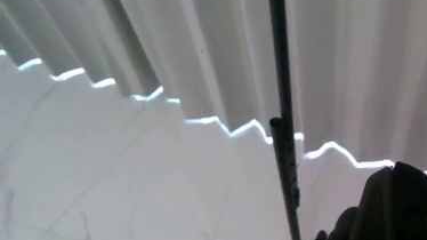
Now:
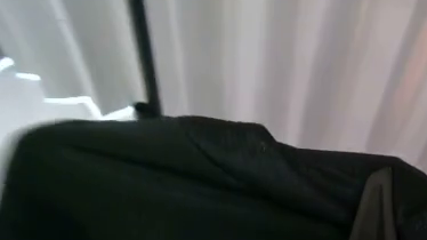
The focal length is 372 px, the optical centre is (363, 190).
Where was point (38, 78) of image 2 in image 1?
[178, 101]
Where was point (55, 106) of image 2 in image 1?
[195, 126]
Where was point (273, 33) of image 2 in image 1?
[384, 41]
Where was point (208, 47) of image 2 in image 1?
[322, 60]
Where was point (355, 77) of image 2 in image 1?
out of view
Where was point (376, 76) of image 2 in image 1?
out of view
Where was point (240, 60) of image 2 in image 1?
[351, 69]
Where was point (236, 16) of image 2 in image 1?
[349, 28]
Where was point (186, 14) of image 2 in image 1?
[304, 31]
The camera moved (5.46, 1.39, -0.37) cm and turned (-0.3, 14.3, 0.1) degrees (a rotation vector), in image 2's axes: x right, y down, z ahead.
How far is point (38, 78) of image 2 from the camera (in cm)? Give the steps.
Match in image 1: (178, 101)
Lens distortion: too large to triangulate
Depth by eye ~ 138.0 cm
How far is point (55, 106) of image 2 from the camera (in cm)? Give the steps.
Match in image 1: (195, 126)
Lens distortion: too large to triangulate
Depth by eye ~ 137.4 cm
